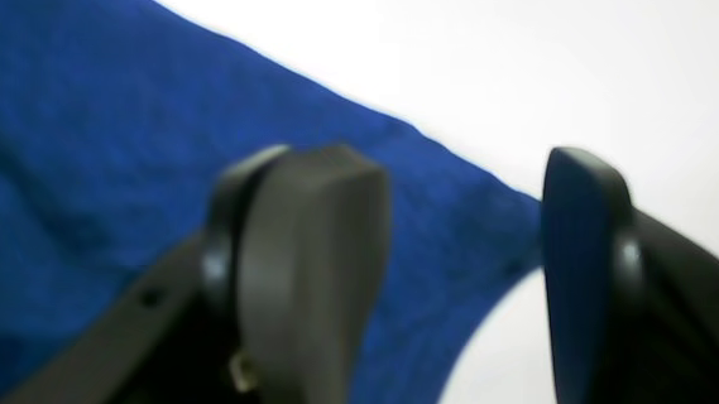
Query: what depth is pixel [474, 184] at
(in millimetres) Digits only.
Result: 224
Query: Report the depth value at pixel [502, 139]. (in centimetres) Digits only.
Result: 23.8
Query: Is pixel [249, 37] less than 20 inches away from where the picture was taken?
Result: Yep
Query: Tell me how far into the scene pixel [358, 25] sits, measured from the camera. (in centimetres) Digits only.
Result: 22.3
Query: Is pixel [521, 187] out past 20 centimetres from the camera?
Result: Yep
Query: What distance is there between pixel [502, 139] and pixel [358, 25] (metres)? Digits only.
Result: 0.061
